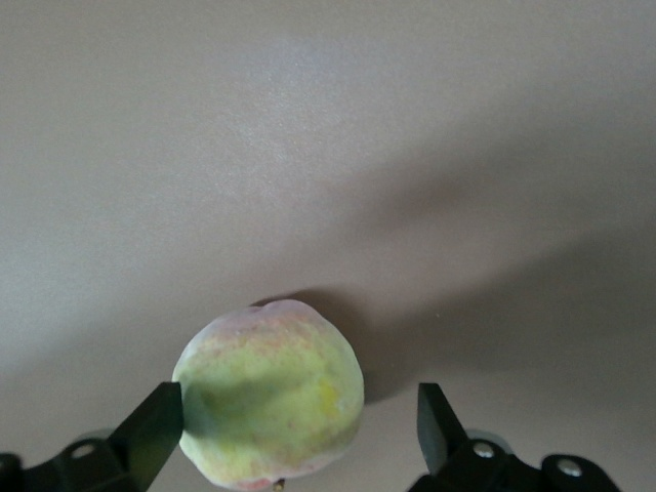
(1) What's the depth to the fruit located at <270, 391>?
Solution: In this image, the depth of the fruit located at <270, 391> is roughly 0.142 m.
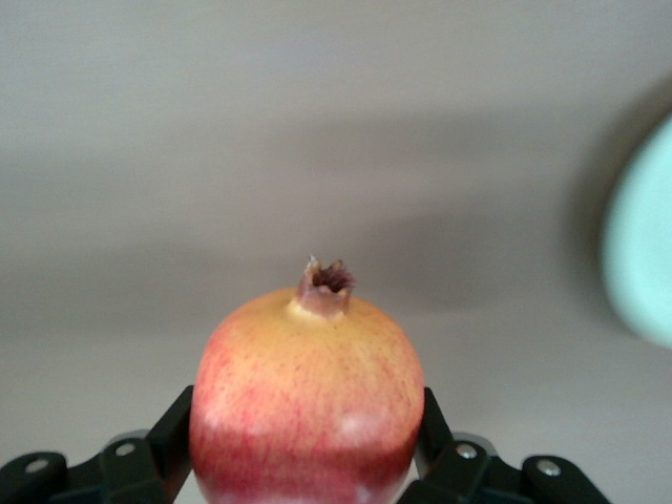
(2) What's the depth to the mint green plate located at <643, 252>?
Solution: In this image, the depth of the mint green plate located at <643, 252> is roughly 0.297 m.
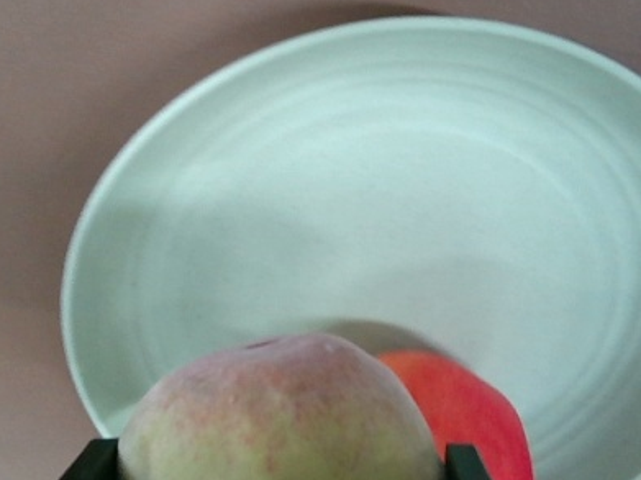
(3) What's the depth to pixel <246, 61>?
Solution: In this image, the depth of pixel <246, 61> is roughly 0.162 m.
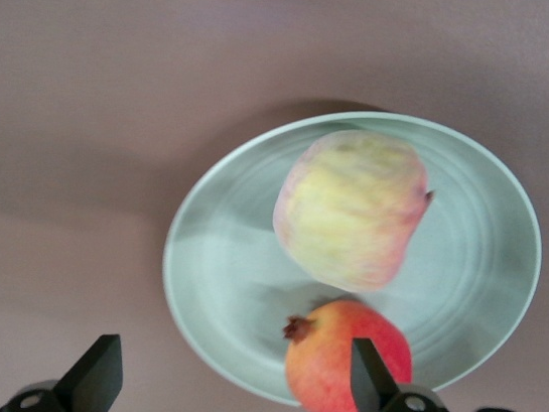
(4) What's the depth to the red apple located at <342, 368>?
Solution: In this image, the depth of the red apple located at <342, 368> is roughly 0.226 m.
